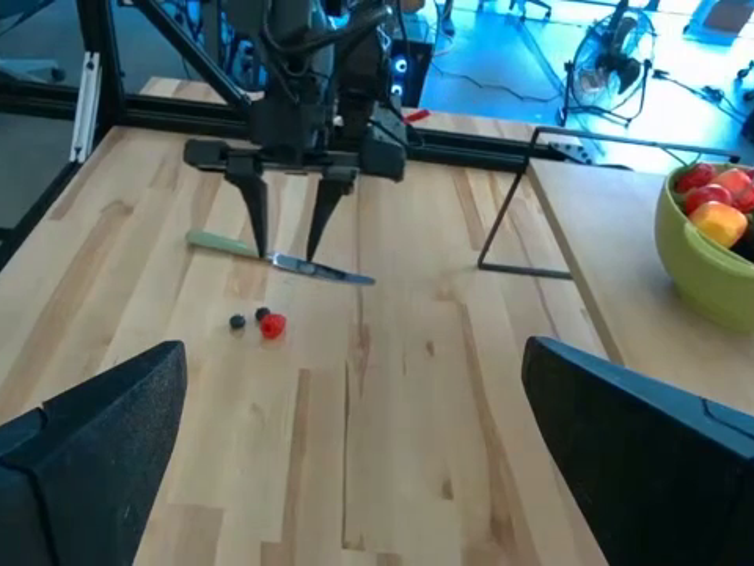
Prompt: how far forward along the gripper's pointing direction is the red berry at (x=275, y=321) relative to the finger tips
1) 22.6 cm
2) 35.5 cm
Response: 2) 35.5 cm

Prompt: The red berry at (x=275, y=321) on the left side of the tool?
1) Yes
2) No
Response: 1) Yes

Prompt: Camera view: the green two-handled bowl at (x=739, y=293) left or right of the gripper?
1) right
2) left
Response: 1) right

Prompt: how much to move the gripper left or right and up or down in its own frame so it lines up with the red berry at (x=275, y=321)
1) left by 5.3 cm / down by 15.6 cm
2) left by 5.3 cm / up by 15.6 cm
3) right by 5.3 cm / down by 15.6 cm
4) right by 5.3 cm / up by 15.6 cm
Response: 1) left by 5.3 cm / down by 15.6 cm

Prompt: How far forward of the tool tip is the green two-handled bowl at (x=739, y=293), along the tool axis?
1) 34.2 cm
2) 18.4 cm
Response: 2) 18.4 cm

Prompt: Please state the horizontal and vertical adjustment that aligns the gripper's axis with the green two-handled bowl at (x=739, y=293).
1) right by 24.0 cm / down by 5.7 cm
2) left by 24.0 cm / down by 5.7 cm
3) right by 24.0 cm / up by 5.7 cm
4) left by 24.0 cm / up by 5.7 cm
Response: 1) right by 24.0 cm / down by 5.7 cm

